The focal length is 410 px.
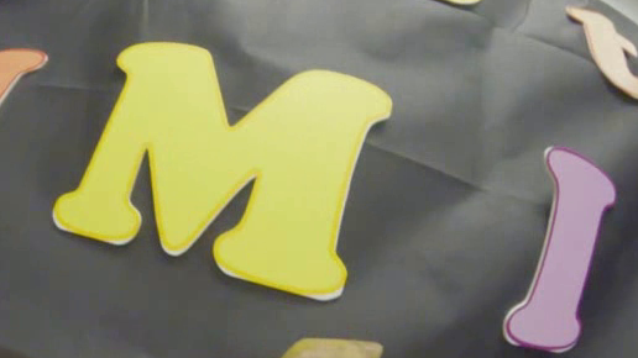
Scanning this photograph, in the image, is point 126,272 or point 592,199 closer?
point 126,272

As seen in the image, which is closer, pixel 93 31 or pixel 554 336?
pixel 554 336

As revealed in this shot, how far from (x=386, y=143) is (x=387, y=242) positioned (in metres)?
0.14

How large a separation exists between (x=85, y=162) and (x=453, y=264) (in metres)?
0.46

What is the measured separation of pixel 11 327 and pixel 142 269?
0.18 meters

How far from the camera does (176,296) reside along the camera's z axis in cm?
39.7

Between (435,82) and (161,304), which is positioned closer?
(161,304)

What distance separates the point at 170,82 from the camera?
50.4 cm

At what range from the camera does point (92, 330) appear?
0.36 meters

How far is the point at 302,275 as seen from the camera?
0.42 metres

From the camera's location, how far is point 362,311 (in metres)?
0.41

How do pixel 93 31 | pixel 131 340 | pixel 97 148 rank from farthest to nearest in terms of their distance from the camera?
pixel 93 31 > pixel 97 148 > pixel 131 340

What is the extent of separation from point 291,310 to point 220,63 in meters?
0.37

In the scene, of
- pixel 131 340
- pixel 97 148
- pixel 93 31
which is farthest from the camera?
pixel 93 31

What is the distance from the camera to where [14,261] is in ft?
1.24

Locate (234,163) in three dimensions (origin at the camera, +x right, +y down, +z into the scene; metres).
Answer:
(-0.094, -0.023, 0.465)

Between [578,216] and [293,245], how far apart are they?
39.8cm

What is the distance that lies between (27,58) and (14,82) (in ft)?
0.17

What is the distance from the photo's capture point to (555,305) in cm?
44.4

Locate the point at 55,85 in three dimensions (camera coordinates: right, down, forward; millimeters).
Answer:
(-351, -187, 487)

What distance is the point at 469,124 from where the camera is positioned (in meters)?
0.54

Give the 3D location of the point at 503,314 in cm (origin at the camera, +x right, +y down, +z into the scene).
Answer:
(23.0, 16.4, 43.6)

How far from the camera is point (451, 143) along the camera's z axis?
1.697ft
